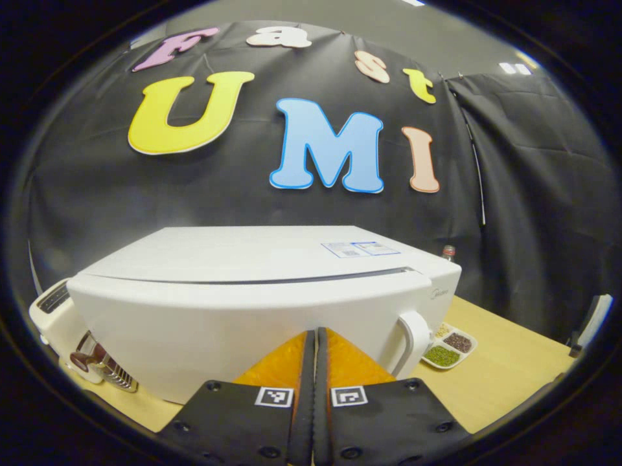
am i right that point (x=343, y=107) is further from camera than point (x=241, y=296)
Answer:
Yep
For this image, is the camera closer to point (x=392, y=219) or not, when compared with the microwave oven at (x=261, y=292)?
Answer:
Nope
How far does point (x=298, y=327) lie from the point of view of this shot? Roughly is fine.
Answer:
5 in
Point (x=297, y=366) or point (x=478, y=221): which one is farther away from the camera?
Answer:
Point (x=478, y=221)
